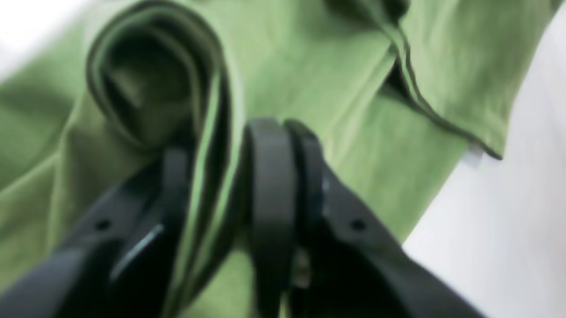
Query: Pick the nearer of the point at 462,107 and the soft roll at 161,70.
[a] the point at 462,107
[b] the soft roll at 161,70
Result: b
Query: Okay, how far behind the point at 290,241 does the point at 482,139 sit?
[a] 0.152 meters
[b] 0.104 meters
Result: a
Query: Tell me the distance between the camera and the point at 319,173.
[a] 0.177 meters
[b] 0.328 meters
[c] 0.606 meters
[d] 0.096 meters
Result: d
Query: Tell me the distance between the camera and the point at 511,68.
[a] 0.155 meters
[b] 0.251 meters
Result: b
Query: Is the point at 539,272 less than 0.42 meters out from the lens?
[a] Yes
[b] No
Result: a
Query: Looking at this photo, what's the depth of the point at 449,121?
[a] 0.438 meters
[b] 0.229 meters
Result: b
Query: Find the distance between the point at 449,121 and the soft roll at 161,70.
[a] 0.503 meters
[b] 0.341 meters
[c] 0.157 meters
[d] 0.231 meters
Result: c
